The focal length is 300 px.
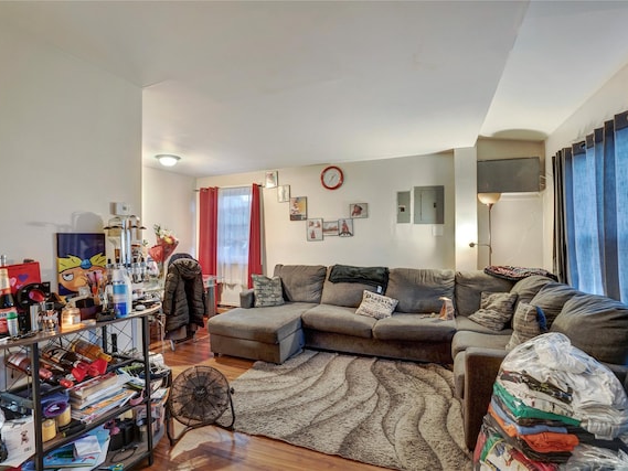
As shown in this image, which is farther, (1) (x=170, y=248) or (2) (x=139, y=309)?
(1) (x=170, y=248)

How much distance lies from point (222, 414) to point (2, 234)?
4.94 ft

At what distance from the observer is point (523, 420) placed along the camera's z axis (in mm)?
1123

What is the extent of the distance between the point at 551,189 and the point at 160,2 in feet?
12.5

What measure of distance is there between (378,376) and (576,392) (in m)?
1.73

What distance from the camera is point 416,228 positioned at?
4052mm

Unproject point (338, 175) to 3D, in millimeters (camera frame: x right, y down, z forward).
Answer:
(371, -886, 4420)

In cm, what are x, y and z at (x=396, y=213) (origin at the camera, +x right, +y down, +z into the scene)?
(117, -31, 414)

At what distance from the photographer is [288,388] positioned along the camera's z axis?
244 centimetres

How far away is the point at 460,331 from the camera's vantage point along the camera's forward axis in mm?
2603

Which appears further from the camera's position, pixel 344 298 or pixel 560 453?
pixel 344 298

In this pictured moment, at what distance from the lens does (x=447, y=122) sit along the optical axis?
110 inches

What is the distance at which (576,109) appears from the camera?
2.63 meters

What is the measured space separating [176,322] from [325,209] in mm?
2492

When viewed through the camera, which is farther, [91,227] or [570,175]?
[570,175]

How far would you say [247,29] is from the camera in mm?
1492

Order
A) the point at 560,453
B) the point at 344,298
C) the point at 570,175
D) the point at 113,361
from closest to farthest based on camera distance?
the point at 560,453
the point at 113,361
the point at 570,175
the point at 344,298

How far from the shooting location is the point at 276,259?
4895 mm

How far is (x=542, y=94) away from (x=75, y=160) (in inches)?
134

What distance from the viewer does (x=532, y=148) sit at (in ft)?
11.5

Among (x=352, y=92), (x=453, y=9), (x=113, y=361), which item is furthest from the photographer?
(x=352, y=92)

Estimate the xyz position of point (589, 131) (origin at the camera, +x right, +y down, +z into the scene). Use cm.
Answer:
(225, -84, 238)

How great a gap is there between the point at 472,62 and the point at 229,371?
3092mm
